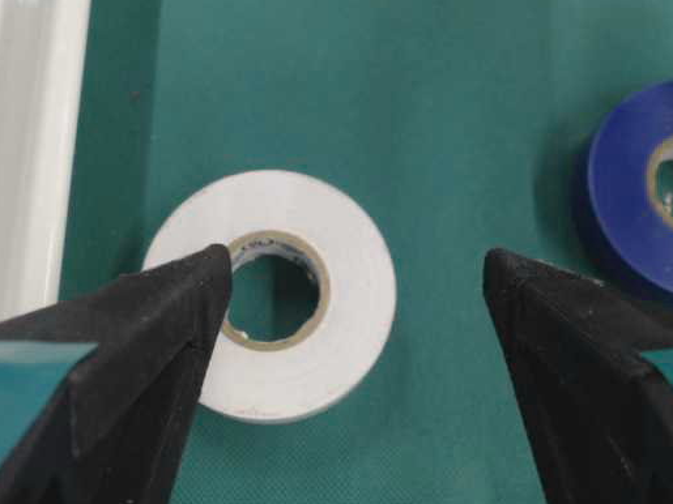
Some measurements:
what's the real distance the spot at pixel [182, 123] to the spot at pixel [443, 223]
Answer: 94 mm.
Estimate, in the real 3D scene, the distance from the spot at pixel [35, 340] to the spot at pixel [671, 472].
Answer: 78 mm.
Give the depth of the spot at pixel [375, 263] relative to the camera.
Answer: 248 mm.
does the spot at pixel [302, 182] sit further than 590 mm away from the lens
(yes/no)
Answer: No.
